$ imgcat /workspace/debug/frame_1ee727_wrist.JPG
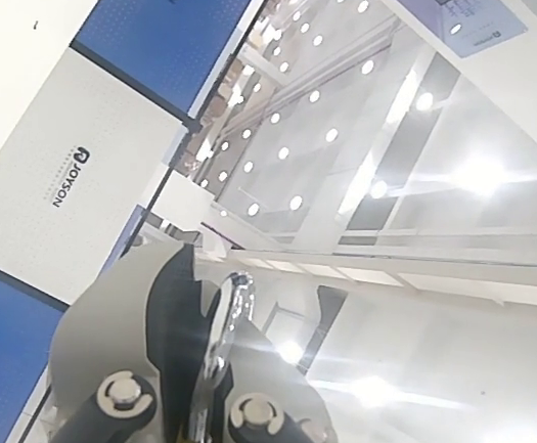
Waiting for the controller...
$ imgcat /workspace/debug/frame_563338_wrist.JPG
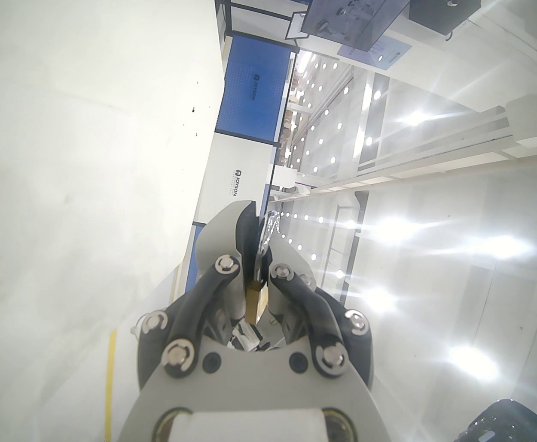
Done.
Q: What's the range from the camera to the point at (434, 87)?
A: 2.85 m.
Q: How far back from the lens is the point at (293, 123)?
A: 8.66 m.
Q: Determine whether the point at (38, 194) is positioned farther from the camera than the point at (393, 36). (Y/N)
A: N.
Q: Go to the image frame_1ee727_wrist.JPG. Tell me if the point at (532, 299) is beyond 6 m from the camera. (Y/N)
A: N.
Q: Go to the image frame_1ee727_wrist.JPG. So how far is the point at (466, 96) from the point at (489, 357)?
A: 2.76 m.
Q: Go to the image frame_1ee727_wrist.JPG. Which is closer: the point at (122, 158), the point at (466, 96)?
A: The point at (122, 158).
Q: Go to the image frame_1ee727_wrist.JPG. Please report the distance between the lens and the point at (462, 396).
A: 4.62 m.
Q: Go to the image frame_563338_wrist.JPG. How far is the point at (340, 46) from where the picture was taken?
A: 2.48 m.
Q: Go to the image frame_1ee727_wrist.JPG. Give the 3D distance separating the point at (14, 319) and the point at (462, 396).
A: 3.98 m.
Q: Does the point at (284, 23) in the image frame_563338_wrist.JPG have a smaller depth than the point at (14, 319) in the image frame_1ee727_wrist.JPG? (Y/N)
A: Y.
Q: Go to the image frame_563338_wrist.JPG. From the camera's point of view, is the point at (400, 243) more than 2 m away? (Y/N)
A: Y.
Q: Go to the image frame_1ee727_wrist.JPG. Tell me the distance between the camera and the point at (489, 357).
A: 4.67 m.
